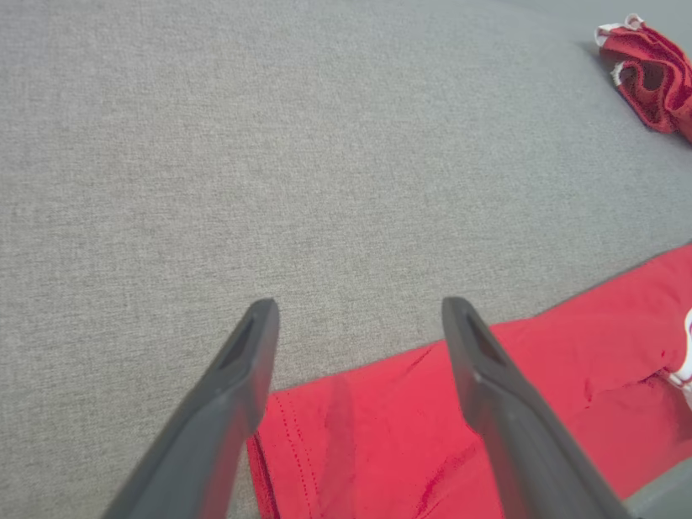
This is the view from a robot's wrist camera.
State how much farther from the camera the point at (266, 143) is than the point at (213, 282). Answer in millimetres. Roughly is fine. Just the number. 39
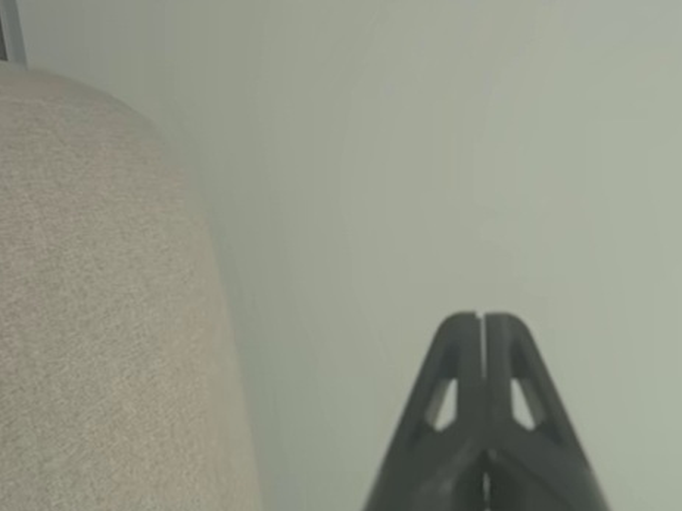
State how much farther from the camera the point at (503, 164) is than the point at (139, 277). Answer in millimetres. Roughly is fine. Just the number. 337
